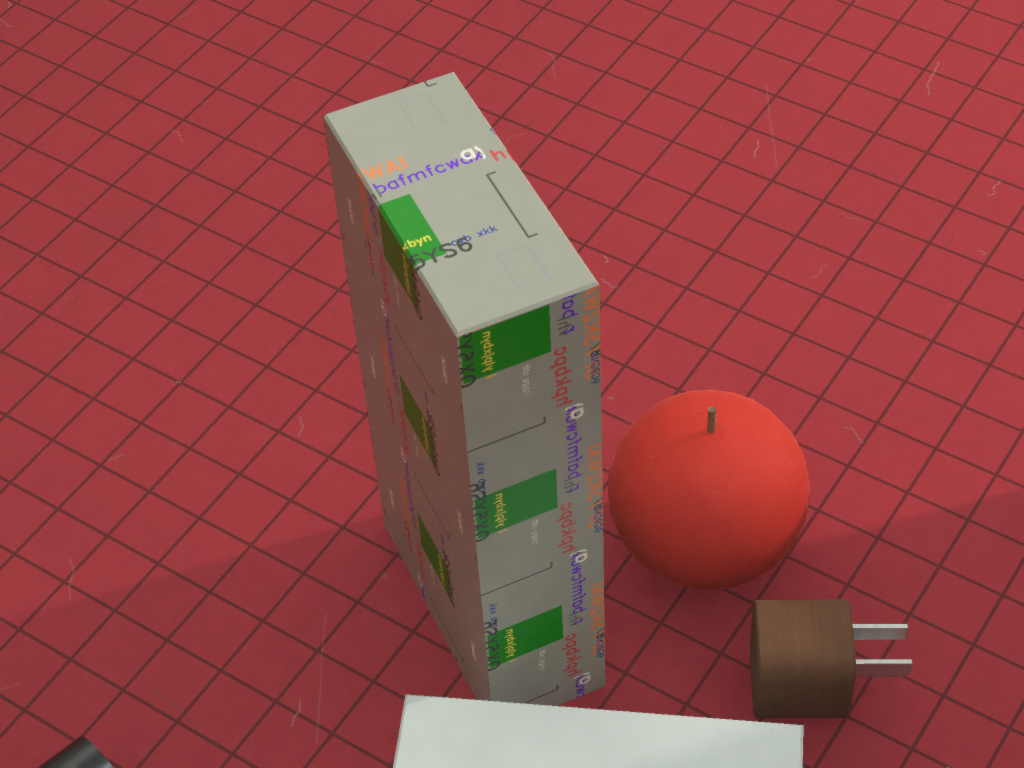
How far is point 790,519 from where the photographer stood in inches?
24.60

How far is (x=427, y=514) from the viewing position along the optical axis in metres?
0.599

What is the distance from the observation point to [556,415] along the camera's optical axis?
1.719ft

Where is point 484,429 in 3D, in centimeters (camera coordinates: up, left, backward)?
(-1.2, 0.7, -51.5)

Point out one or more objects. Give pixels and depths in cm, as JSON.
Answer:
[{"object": "charger", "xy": [812, 657], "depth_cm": 59.9}]

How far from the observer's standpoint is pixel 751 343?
2.374ft

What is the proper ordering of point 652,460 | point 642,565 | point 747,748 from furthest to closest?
point 642,565
point 652,460
point 747,748

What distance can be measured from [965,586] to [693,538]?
99mm

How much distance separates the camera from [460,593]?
1.950 feet

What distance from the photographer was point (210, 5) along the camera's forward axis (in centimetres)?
86.2

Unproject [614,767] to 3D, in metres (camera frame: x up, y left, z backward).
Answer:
(-0.109, -0.029, -0.578)

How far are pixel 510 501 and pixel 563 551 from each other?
3.5cm

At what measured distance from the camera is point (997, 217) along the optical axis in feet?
2.492

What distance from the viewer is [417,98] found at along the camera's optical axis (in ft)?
1.776

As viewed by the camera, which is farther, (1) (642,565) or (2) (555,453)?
(1) (642,565)

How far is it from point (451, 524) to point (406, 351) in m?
0.056

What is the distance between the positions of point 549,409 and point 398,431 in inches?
3.41

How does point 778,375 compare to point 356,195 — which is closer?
point 356,195
